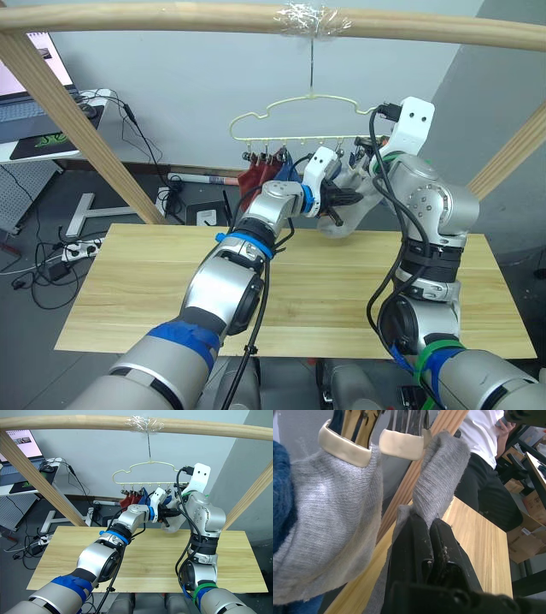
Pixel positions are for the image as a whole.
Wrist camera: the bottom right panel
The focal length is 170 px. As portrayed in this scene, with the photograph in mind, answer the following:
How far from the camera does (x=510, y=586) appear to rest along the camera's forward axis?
0.991ft

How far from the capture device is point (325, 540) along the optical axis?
88mm

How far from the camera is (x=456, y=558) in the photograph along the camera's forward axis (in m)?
0.06

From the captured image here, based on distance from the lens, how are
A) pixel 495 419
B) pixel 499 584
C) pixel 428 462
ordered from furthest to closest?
pixel 495 419 > pixel 499 584 > pixel 428 462

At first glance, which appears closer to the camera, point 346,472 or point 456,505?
point 346,472

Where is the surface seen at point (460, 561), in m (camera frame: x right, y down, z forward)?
(0.019, 0.018, 0.062)

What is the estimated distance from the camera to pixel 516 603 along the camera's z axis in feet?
0.17

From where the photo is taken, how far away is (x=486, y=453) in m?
0.90

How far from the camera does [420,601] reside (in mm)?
49

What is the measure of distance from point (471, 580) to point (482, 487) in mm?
903

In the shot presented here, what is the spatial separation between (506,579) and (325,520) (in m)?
0.34

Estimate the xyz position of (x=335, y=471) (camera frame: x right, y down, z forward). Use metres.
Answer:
(-0.038, -0.022, 0.088)

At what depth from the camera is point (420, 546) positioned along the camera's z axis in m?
0.07

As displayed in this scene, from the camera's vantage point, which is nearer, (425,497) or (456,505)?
(425,497)

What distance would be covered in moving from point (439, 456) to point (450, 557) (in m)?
0.05

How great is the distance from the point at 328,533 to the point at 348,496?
0.02 m

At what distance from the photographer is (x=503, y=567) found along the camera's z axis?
0.33m

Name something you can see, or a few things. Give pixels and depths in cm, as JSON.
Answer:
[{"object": "grey sock already hanging", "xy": [332, 520], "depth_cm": 8.8}]
